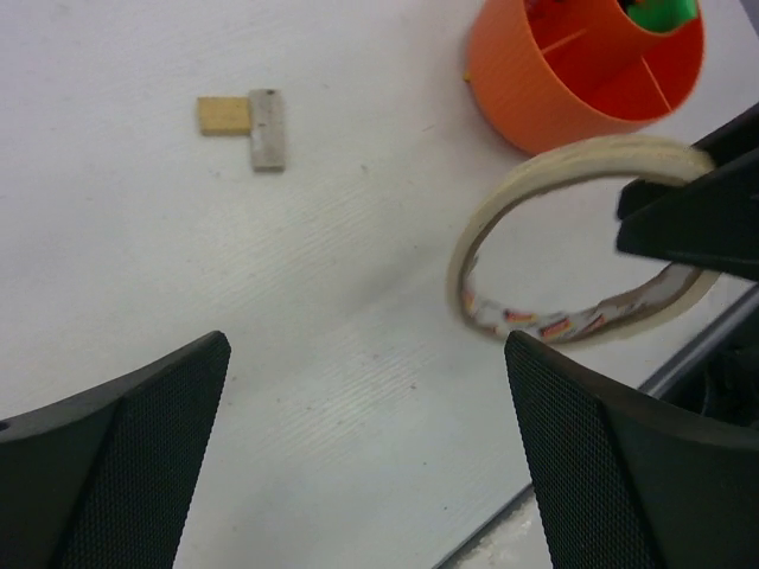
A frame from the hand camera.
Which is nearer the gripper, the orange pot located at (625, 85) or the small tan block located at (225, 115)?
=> the small tan block
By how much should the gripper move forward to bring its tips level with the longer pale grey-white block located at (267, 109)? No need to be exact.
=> roughly 0.21m
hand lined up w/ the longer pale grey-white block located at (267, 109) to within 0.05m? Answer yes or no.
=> no
